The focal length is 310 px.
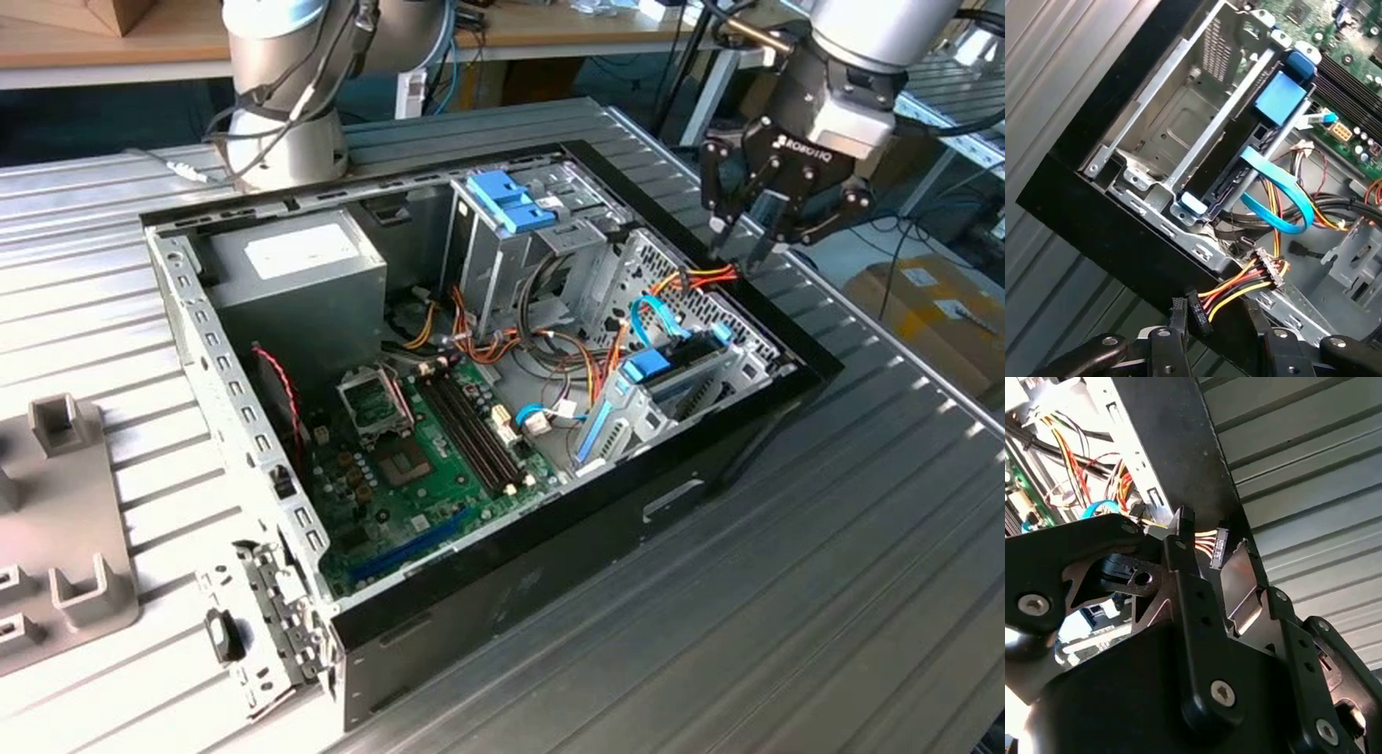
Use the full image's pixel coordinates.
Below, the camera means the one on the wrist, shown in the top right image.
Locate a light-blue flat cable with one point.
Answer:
[1282, 196]

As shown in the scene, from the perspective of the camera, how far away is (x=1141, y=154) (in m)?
0.347

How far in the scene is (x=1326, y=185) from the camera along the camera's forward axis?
347 mm

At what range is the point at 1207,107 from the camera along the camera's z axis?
346 mm

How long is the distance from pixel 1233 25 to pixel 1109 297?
30.8 cm

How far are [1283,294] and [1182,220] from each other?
79mm

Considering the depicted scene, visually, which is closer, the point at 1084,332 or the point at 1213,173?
the point at 1213,173

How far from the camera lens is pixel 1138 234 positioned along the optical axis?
17.7 cm

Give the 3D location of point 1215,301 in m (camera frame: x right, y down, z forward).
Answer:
(0.012, 0.063, 0.171)

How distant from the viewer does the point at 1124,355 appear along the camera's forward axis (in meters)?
0.096

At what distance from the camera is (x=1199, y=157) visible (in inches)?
7.76

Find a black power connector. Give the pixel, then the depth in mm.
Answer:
(1197,310), 163 mm

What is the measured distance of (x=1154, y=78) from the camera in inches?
7.07

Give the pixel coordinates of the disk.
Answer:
[1236, 171]

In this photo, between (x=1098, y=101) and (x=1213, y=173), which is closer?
(x=1098, y=101)

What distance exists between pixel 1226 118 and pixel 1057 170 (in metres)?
0.105

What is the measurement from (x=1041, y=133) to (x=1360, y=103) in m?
0.354

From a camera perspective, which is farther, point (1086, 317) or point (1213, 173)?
point (1086, 317)

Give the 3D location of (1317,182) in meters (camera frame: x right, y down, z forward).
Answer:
(0.140, -0.007, 0.347)

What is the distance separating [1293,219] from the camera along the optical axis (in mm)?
286
